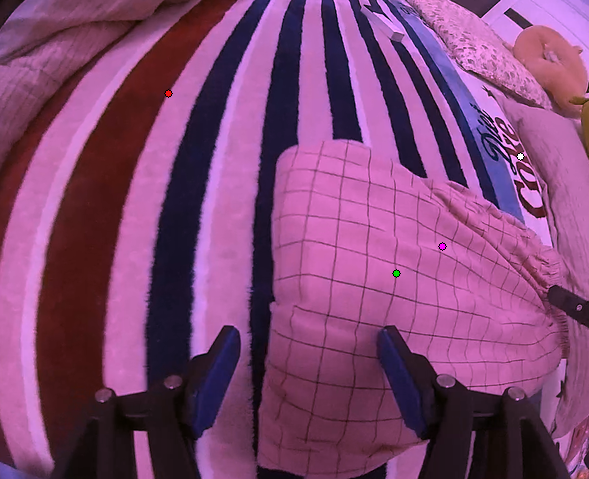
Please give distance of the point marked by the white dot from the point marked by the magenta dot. approx. 39.9cm
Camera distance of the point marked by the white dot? approx. 32.8cm
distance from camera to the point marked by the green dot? approx. 13.4cm
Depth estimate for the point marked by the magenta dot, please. approx. 15.4cm
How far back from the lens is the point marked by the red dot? approx. 21.7cm
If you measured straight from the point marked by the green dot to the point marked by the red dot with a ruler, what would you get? approx. 26.8cm
